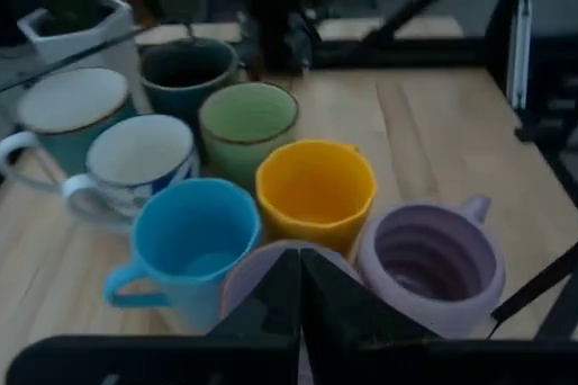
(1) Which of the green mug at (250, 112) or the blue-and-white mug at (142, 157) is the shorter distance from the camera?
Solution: The blue-and-white mug.
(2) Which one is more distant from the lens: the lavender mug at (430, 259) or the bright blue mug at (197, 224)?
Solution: The bright blue mug.
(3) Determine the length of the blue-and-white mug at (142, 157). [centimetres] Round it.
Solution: 12 centimetres.
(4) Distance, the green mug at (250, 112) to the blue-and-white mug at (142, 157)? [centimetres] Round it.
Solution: 11 centimetres.
